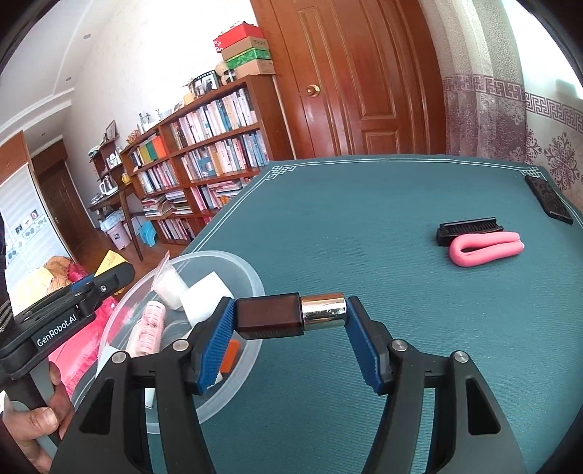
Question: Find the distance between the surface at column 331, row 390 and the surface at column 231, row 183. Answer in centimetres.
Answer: 137.3

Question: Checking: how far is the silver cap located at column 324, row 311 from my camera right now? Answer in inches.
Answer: 4.2

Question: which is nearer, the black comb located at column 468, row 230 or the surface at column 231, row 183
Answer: black comb located at column 468, row 230

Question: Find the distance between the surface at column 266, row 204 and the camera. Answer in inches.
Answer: 16.2

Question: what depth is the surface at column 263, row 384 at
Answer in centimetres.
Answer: 15.7

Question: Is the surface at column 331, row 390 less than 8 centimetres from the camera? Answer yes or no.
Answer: no

